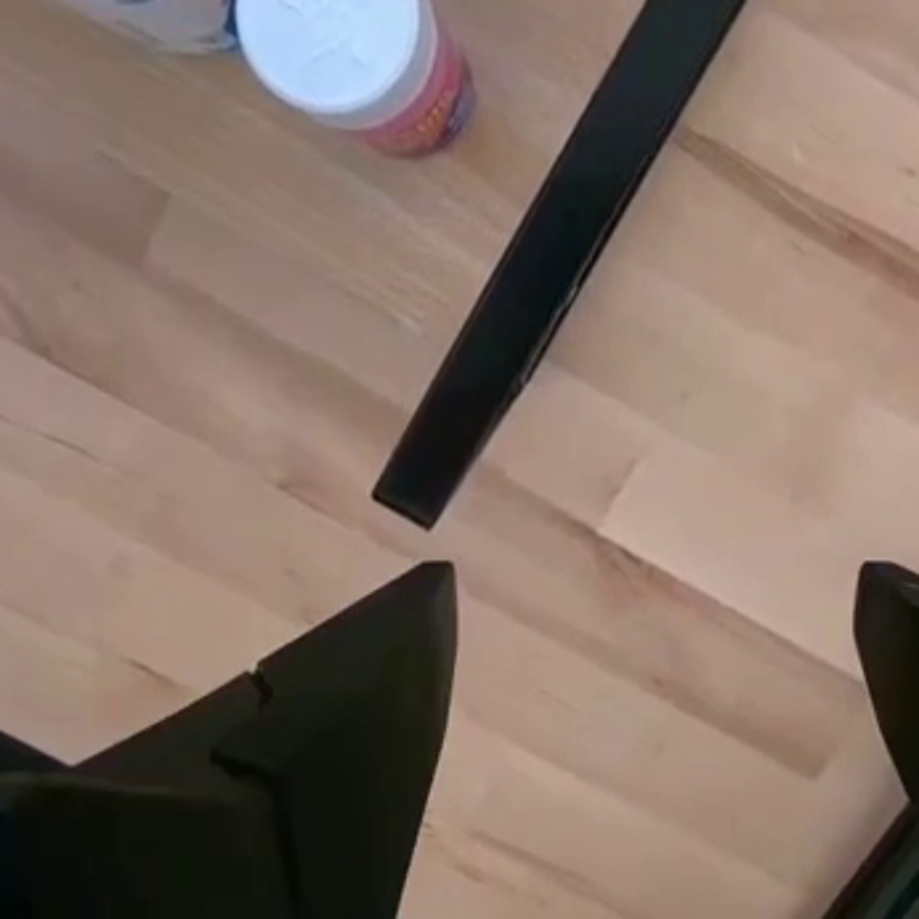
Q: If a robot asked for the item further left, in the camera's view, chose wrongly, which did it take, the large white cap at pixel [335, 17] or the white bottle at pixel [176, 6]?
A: the large white cap
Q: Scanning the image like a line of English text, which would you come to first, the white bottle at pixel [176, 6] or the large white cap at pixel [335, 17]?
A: the white bottle
